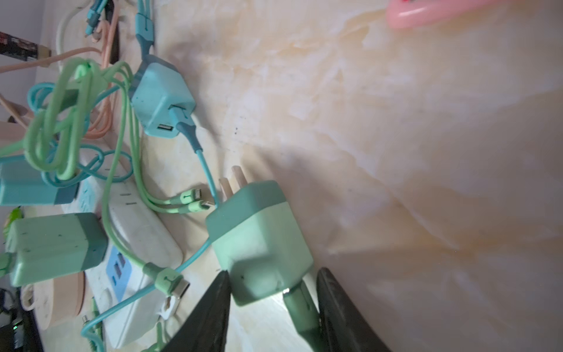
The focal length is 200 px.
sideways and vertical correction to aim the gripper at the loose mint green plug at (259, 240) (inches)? left by 0.3 inches; up by 1.0 inches
